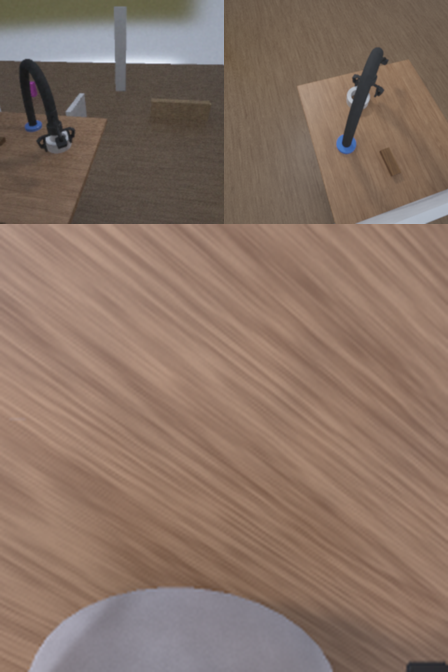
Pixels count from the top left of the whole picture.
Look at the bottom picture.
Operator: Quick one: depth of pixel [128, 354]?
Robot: Around 14.1 cm.
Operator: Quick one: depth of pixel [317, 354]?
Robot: Around 13.9 cm.
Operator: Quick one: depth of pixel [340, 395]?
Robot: Around 14.3 cm.
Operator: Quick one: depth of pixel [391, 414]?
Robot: Around 14.5 cm.
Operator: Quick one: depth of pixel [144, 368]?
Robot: Around 14.2 cm.
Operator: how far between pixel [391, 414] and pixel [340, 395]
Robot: Looks like 1.5 cm.
